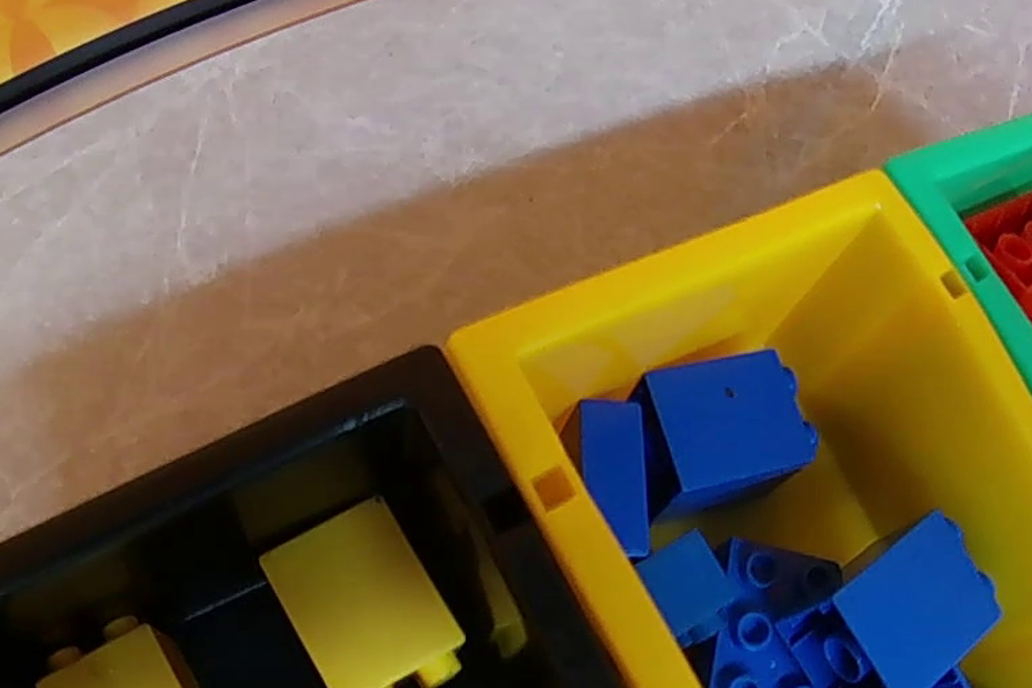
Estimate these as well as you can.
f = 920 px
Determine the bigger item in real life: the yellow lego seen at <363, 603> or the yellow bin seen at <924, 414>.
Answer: yellow bin
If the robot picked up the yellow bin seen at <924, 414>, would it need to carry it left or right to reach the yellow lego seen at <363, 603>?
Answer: left
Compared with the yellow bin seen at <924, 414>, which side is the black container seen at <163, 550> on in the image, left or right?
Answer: left
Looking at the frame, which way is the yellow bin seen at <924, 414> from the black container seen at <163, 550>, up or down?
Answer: up
